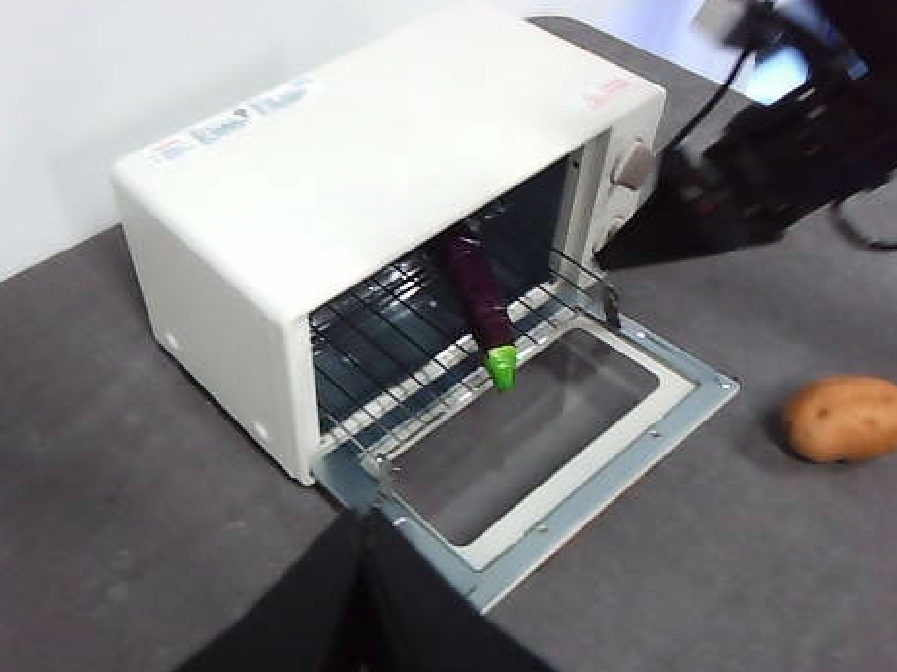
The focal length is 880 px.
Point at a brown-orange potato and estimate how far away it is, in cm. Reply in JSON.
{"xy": [851, 420], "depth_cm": 63.7}
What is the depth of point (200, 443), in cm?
70.7
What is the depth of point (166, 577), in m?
0.628
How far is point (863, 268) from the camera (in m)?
0.815
